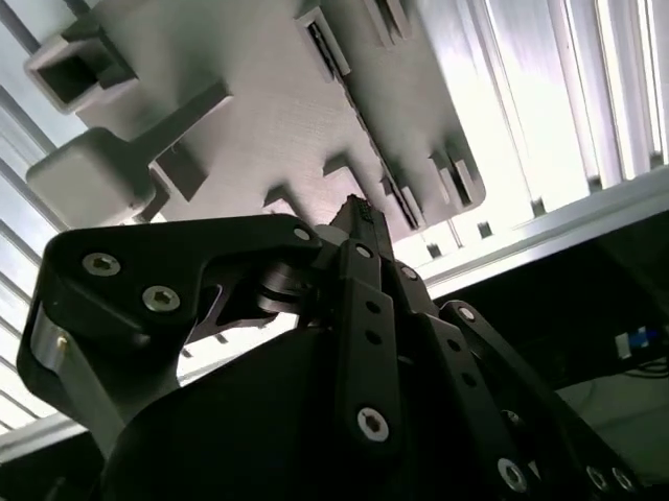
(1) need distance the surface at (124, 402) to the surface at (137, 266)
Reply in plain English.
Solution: The distance from the surface at (124, 402) to the surface at (137, 266) is 25 mm.
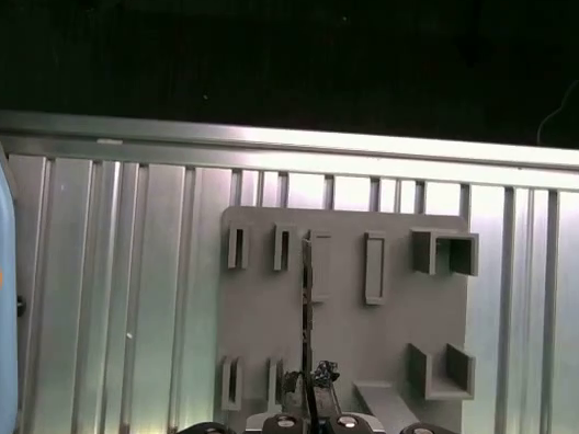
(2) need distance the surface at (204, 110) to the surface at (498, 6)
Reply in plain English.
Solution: The distance from the surface at (204, 110) to the surface at (498, 6) is 886 mm.
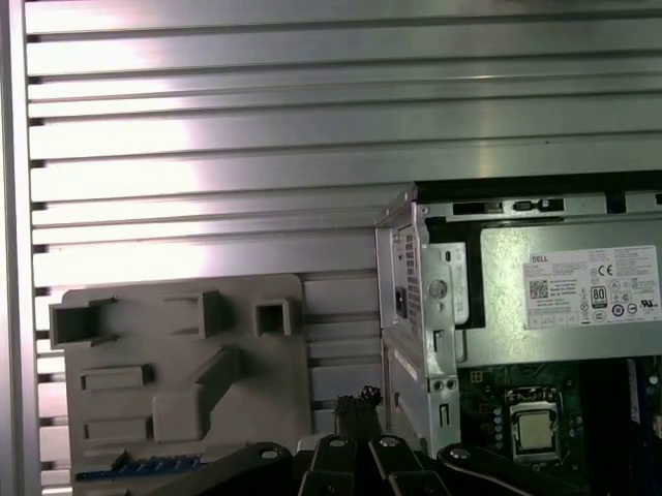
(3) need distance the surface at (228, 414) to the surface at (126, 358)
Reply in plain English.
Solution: The distance from the surface at (228, 414) to the surface at (126, 358) is 105 mm.
